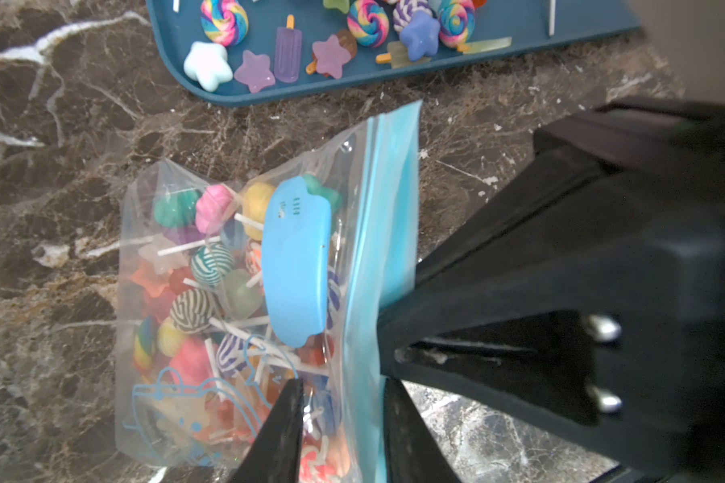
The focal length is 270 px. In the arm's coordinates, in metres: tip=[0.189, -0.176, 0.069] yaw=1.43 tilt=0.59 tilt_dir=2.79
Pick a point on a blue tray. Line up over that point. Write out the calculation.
Blue tray: at (585, 19)
Spot straight below the gripper: (341, 394)
Gap right in the picture ≈ 0.177 m
Gap up in the picture ≈ 0.202 m
Picture right, in the arm's axes = (cos(yaw), sin(yaw)) = (cos(1.43), sin(1.43)) = (0.140, 0.990)
Picture up, in the arm's axes = (-sin(yaw), cos(yaw)) = (-0.990, 0.140)
Move = gap right × picture right + gap up × picture up = 0.177 × (0.140, 0.990) + 0.202 × (-0.990, 0.140) = (-0.175, 0.204) m
Target = tip + move = (0.189, -0.176) + (-0.175, 0.204) = (0.014, 0.028) m
Distance to move = √((-0.175)² + 0.204²) = 0.269 m
Lined up to begin with (within 0.02 m)? 0.269 ≥ 0.02, so no
